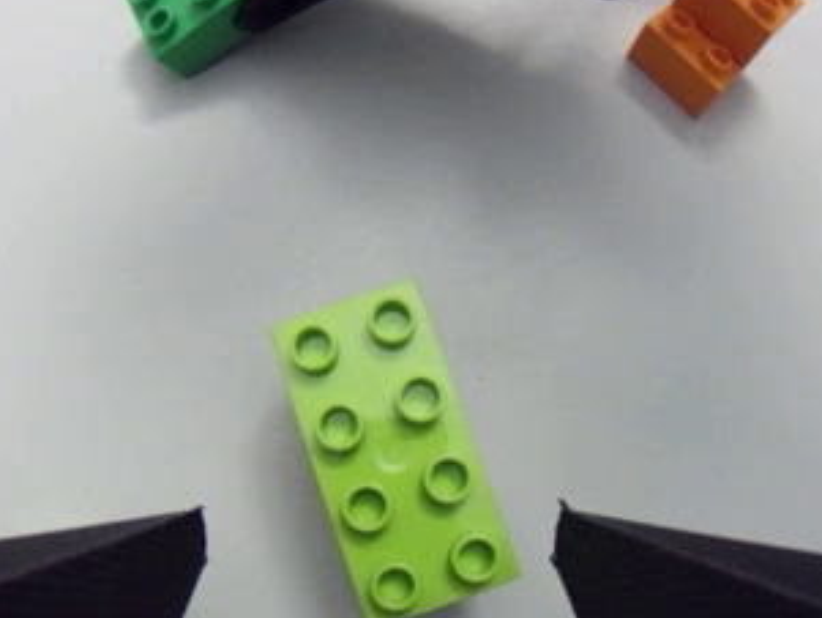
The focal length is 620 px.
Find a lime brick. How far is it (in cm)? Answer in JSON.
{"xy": [391, 455], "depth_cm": 11.7}
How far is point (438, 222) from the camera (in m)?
0.165
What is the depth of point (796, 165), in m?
0.169
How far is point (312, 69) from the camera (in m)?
0.173
